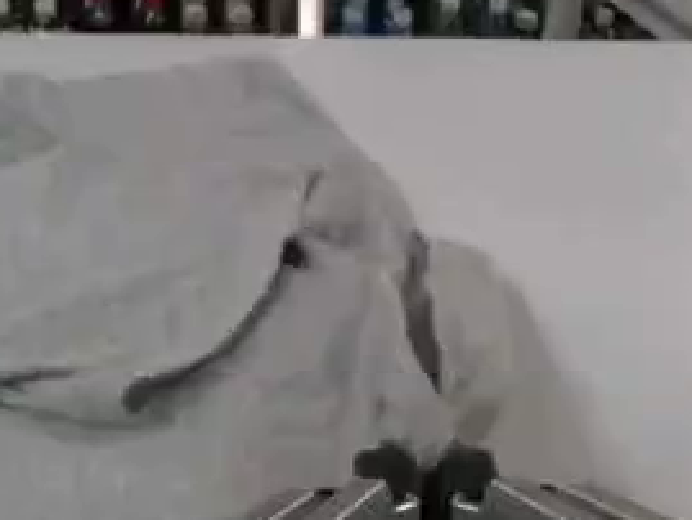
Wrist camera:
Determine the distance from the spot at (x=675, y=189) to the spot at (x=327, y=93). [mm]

approximately 224 millimetres

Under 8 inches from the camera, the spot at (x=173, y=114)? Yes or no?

no

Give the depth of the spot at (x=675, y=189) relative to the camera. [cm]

approximately 47.5 centimetres

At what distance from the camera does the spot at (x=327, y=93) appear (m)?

approximately 0.553 metres

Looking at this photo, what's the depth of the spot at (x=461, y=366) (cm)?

approximately 31.8 centimetres

